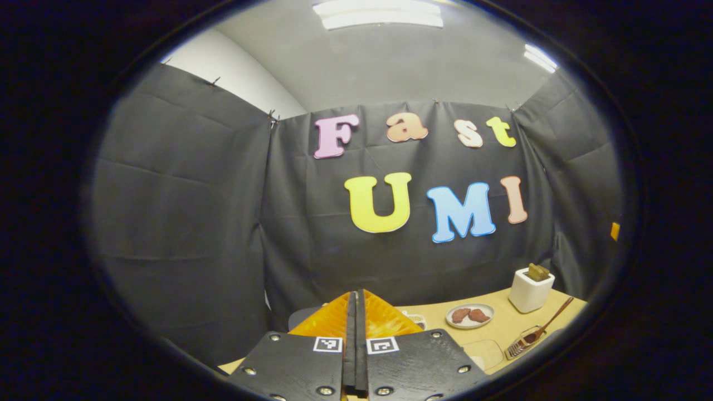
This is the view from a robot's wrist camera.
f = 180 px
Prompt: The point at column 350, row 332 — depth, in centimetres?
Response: approx. 7.6 centimetres

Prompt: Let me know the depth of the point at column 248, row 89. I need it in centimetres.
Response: approx. 137.9 centimetres

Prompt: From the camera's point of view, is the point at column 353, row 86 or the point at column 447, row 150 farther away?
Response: the point at column 353, row 86

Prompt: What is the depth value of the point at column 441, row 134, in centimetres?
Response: approx. 93.9 centimetres

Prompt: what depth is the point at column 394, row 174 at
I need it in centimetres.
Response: approx. 90.1 centimetres

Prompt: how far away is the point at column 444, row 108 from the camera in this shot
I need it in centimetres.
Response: approx. 99.3 centimetres

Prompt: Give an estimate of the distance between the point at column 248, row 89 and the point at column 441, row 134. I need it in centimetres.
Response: approx. 208.8 centimetres

